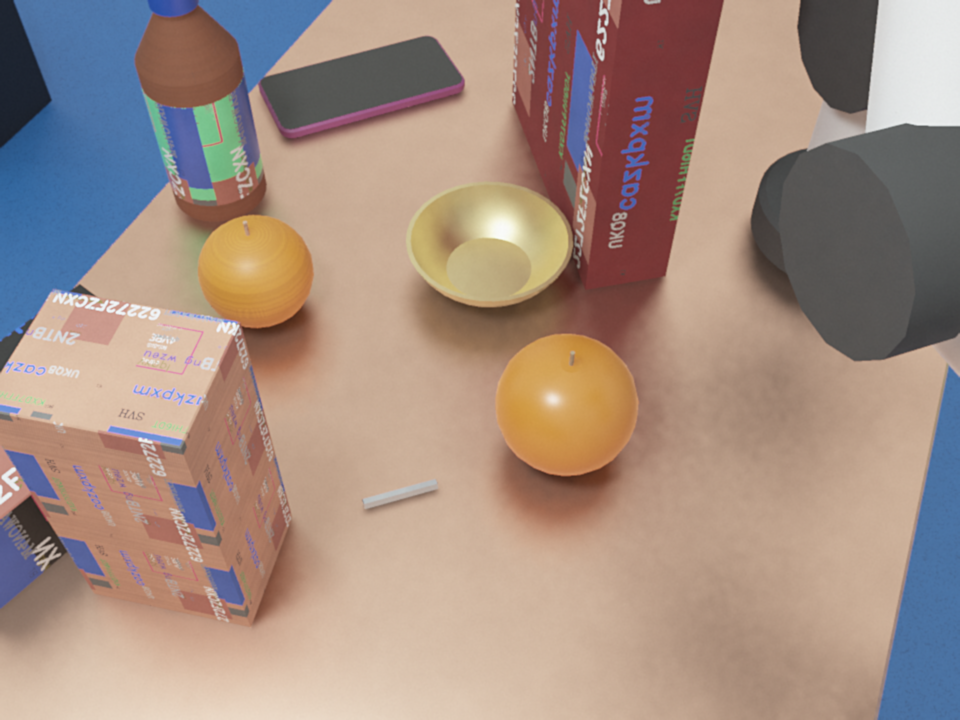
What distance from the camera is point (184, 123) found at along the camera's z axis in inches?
26.58

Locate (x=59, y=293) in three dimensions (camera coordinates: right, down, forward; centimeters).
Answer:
(-18.7, -3.0, 47.2)

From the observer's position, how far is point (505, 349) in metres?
0.674

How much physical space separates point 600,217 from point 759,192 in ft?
0.443

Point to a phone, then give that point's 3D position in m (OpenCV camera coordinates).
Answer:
(360, 86), at (-0.093, -0.212, 0.824)

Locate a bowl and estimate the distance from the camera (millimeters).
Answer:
(489, 243), 726 millimeters

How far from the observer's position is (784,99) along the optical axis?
831mm

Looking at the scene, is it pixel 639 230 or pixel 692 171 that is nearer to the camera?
pixel 639 230

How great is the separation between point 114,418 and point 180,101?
0.298 m

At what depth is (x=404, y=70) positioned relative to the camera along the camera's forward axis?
0.837 meters

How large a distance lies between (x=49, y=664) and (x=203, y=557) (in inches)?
4.68

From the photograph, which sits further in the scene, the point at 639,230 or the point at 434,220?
the point at 434,220

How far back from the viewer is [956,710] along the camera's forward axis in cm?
126.2

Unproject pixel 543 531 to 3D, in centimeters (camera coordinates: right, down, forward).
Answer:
(3.6, 9.6, 59.4)

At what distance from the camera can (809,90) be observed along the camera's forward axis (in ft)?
2.748

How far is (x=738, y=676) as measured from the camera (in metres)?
0.543

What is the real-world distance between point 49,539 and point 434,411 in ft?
0.741

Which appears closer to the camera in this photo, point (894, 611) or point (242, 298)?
point (894, 611)

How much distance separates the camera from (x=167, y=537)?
1.613ft
